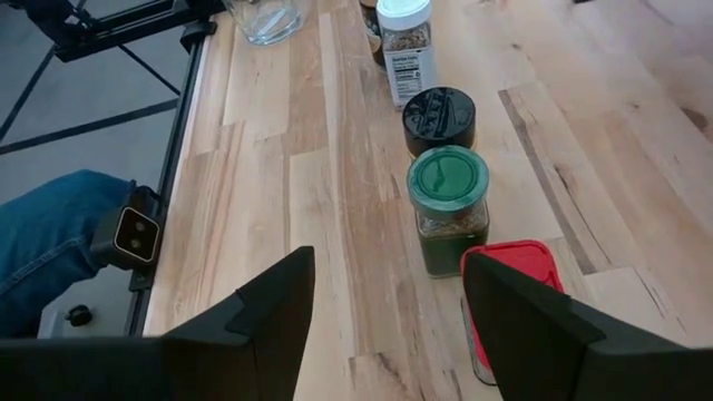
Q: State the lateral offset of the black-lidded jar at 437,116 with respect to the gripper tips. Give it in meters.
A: right by 0.037
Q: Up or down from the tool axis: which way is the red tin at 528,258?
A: down
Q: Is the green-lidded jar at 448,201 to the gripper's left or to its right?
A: right
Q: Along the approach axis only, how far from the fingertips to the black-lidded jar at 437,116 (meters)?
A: 0.128
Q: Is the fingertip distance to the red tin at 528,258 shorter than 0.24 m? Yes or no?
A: yes
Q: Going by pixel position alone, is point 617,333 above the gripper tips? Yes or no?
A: no
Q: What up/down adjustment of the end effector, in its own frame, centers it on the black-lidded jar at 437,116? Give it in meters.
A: up by 0.028
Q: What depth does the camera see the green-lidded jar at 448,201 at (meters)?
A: 0.193
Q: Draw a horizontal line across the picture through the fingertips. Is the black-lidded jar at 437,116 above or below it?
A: above
